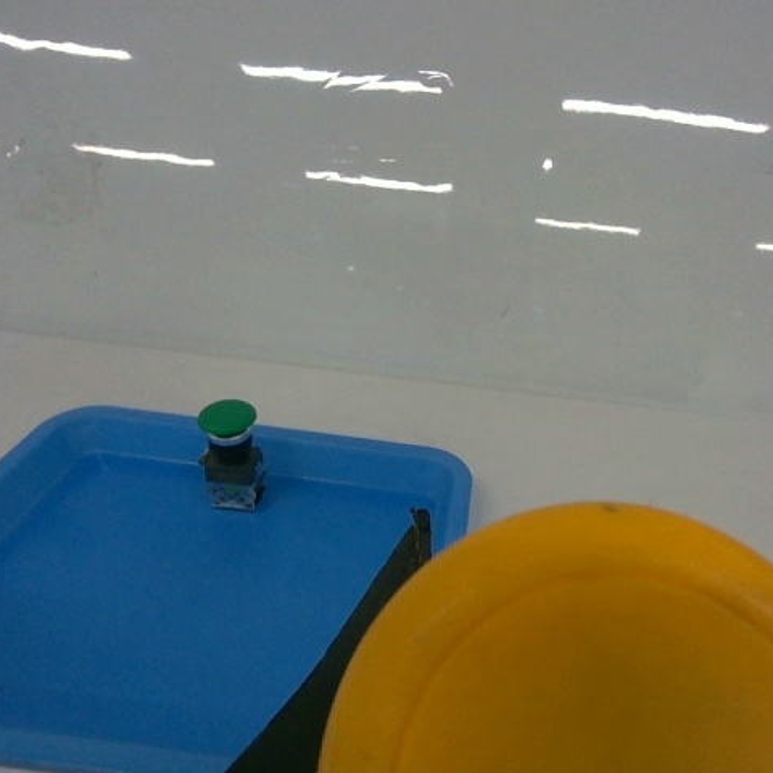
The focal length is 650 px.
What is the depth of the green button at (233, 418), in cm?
42.2
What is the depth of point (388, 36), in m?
0.578
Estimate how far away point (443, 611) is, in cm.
7.2
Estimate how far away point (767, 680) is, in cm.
6.6
